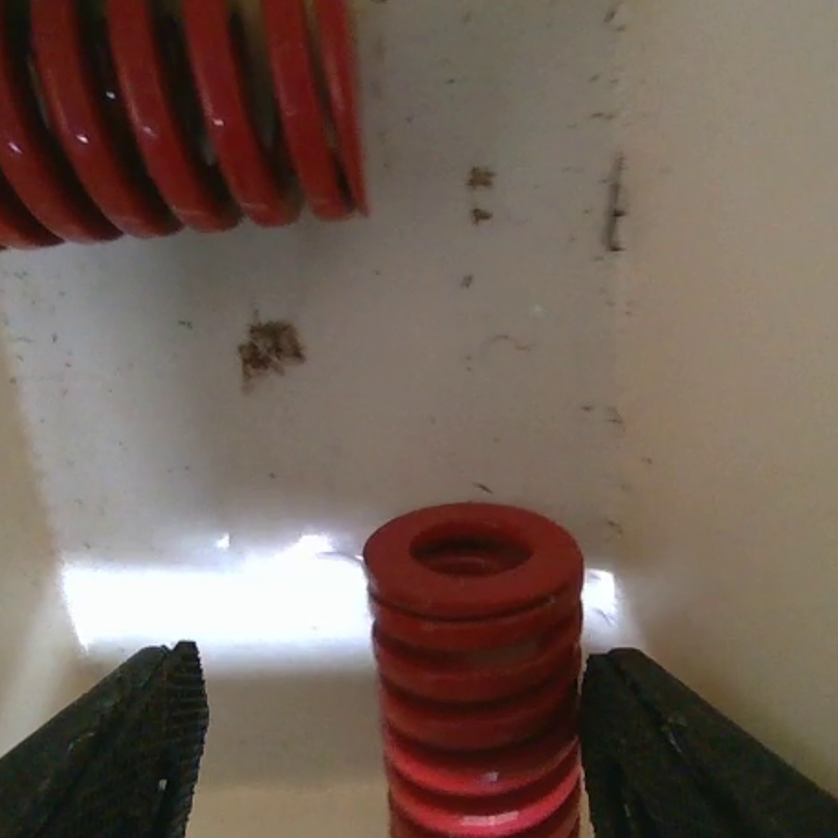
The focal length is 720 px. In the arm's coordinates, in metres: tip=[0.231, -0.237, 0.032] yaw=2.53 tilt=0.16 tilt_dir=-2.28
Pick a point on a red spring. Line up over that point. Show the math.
Red spring: at (475, 584)
Spot straight below the gripper: (400, 689)
Offset right in the picture ≈ 0.009 m
Offset up in the picture ≈ 0.016 m
Picture right, in the arm's axes = (cos(yaw), sin(yaw)) = (cos(2.53), sin(2.53)) = (-0.819, 0.574)
Picture up, in the arm's axes = (-sin(yaw), cos(yaw)) = (-0.574, -0.819)
Move = offset right × picture right + offset up × picture up = 0.009 × (-0.819, 0.574) + 0.016 × (-0.574, -0.819) = (-0.017, -0.008) m
New position = tip + move = (0.231, -0.237) + (-0.017, -0.008) = (0.214, -0.245) m
Length of the move = √((-0.017)² + (-0.008)²) = 0.019 m
Lined up already (within 0.02 m)? 0.019 < 0.02, so yes
